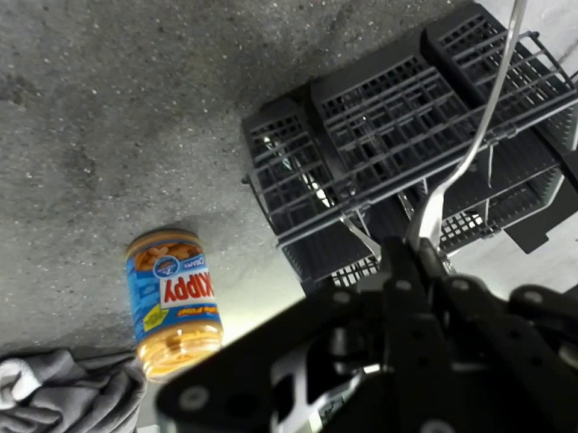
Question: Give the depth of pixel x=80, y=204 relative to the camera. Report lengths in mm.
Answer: 371 mm

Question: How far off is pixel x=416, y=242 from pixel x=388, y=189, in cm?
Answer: 12.5 cm

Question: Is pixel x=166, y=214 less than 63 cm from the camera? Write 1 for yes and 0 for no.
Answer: 1

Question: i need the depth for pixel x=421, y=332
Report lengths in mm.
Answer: 96 mm

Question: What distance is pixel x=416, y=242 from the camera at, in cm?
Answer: 15.7 cm

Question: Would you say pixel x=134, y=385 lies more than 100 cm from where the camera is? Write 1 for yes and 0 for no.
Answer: 0

